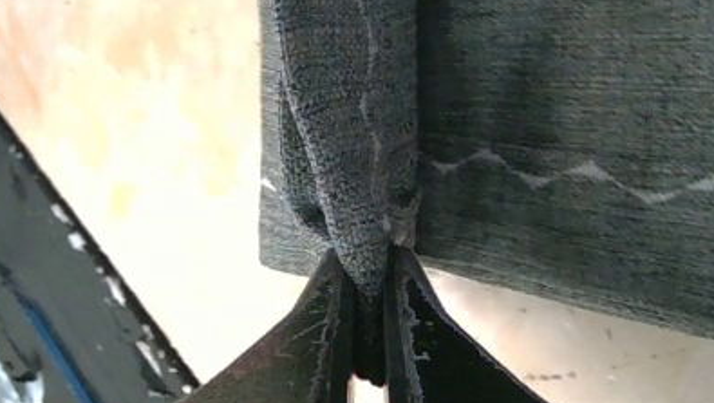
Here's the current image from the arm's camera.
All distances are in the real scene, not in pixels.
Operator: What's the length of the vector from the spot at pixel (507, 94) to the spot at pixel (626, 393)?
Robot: Measured in 3D, the distance from the spot at pixel (507, 94) to the spot at pixel (626, 393) is 6.1 centimetres.
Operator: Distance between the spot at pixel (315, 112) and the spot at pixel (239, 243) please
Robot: The straight-line distance between the spot at pixel (315, 112) and the spot at pixel (239, 243) is 10.8 centimetres.
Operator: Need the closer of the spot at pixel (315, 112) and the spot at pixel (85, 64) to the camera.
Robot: Of the two, the spot at pixel (315, 112) and the spot at pixel (85, 64), the one nearest the camera is the spot at pixel (315, 112).
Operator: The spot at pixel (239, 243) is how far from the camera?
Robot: The estimated depth of the spot at pixel (239, 243) from the camera is 23.4 centimetres.
